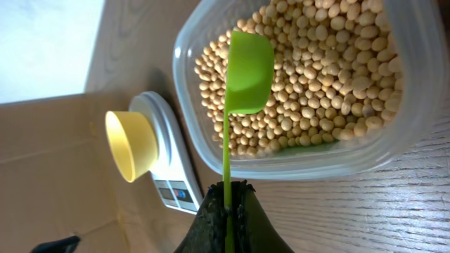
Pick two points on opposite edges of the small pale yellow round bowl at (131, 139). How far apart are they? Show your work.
Actual size ≈ 10.0 cm
Edge pixels: (122, 111), (143, 173)
Size in the image = √((143 - 122)² + (173 - 111)²) = 65 px
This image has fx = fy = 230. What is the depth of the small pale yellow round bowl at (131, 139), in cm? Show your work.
Depth = focal length · actual size / size in the image = 230 · 10.0 / 65 = 35.4 cm
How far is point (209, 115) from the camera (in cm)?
19.1
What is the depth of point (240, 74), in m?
0.12
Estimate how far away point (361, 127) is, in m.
0.11
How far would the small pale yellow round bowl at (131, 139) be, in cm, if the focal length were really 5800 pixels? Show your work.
Depth = focal length · actual size / size in the image = 5800 · 10.0 / 65 = 892.3 cm
